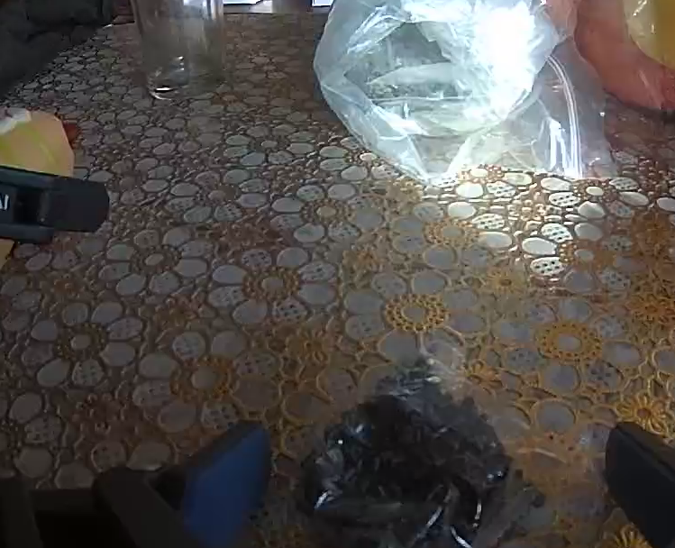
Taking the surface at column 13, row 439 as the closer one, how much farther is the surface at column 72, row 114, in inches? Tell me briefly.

Just about 7.2 inches.

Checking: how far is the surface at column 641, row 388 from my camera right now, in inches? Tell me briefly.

Depth: 6.9 inches.

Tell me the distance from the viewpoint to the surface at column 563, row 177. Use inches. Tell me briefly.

Roughly 10.5 inches.

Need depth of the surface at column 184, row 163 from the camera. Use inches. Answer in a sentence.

That's 11.8 inches.

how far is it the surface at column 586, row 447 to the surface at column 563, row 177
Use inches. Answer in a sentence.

My estimate is 5.5 inches.

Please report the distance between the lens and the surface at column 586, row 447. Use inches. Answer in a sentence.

The camera is 6.4 inches from the surface at column 586, row 447.

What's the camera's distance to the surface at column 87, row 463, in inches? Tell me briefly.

Somewhere near 6.7 inches.

